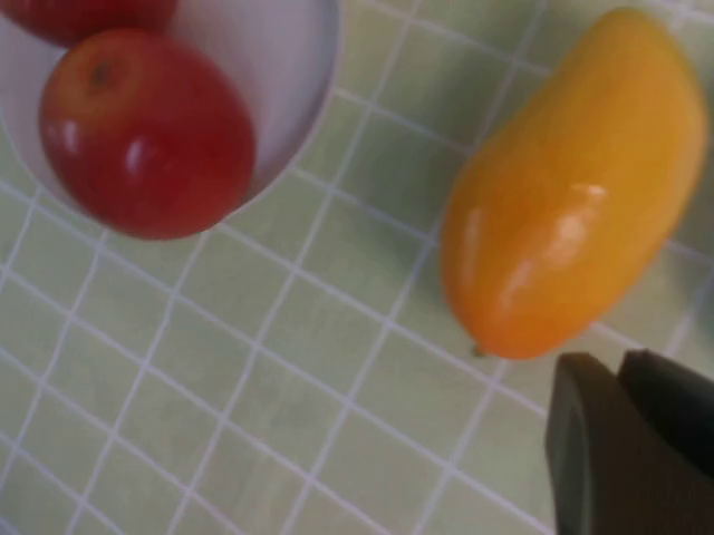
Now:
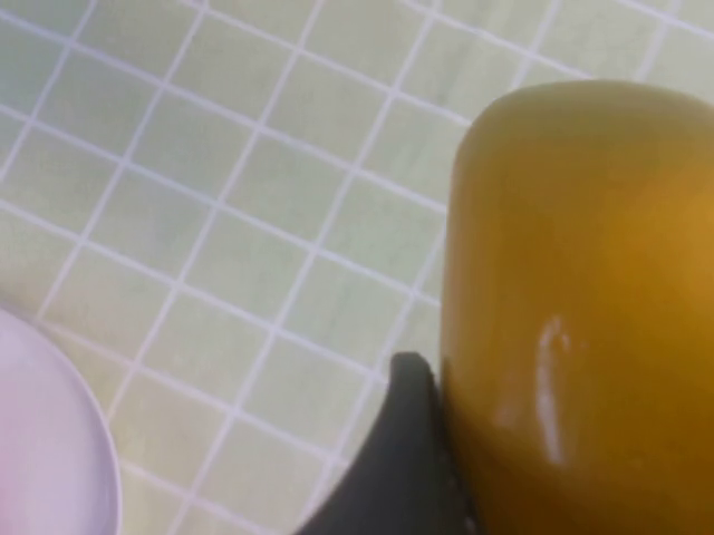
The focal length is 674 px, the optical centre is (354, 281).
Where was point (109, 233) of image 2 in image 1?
out of view
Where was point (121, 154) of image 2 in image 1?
out of view
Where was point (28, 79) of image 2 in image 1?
out of view
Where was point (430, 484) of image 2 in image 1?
on the gripper
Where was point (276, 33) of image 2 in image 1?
out of view
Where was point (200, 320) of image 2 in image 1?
out of view
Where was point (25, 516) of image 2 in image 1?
[257, 34]
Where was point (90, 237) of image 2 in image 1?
out of view
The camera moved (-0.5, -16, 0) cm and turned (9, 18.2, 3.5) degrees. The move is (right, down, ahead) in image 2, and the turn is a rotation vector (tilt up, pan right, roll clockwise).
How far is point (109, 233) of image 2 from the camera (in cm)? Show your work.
In image 1: out of view, so can't triangulate
Depth ≈ 30.1 cm
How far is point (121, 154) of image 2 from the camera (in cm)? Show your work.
In image 1: out of view, so can't triangulate
Depth ≈ 30.2 cm
